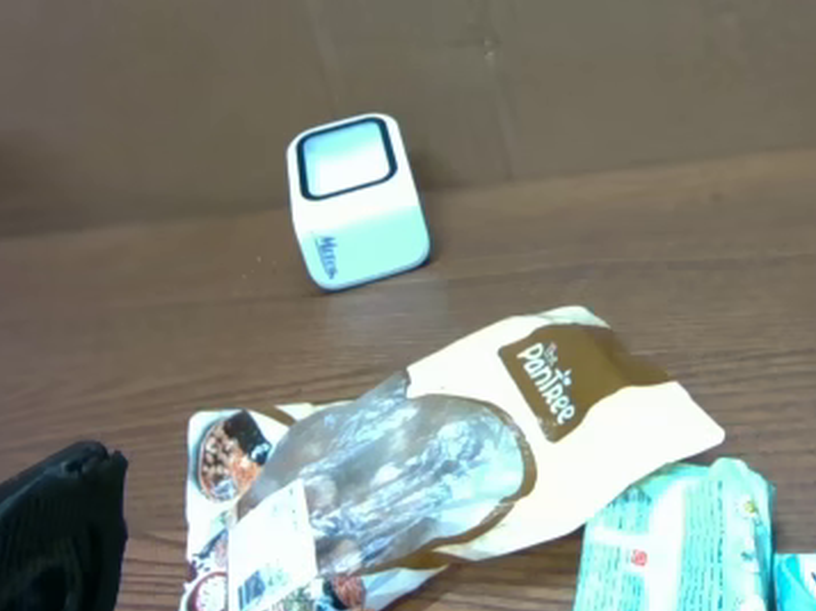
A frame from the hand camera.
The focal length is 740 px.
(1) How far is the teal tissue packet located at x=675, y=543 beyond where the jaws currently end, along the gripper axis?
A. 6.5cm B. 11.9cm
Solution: B.
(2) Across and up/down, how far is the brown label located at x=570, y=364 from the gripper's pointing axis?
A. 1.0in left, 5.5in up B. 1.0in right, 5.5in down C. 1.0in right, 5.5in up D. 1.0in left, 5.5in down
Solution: B.
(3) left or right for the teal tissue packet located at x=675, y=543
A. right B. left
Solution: A.
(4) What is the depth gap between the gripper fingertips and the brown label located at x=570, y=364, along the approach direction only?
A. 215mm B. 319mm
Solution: A.
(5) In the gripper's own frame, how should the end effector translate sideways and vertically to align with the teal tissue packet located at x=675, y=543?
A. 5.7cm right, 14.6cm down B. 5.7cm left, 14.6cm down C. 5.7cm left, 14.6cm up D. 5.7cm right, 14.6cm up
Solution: A.
